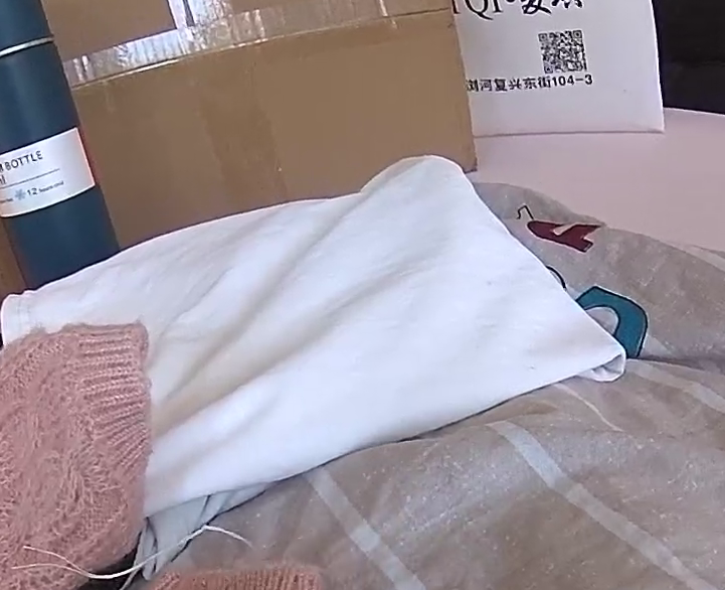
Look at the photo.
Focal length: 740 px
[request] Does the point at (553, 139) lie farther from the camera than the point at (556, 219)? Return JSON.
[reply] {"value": true}
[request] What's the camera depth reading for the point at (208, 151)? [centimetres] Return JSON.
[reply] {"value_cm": 52.9}
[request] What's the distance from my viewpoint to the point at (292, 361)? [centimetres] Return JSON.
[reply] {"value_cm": 21.7}
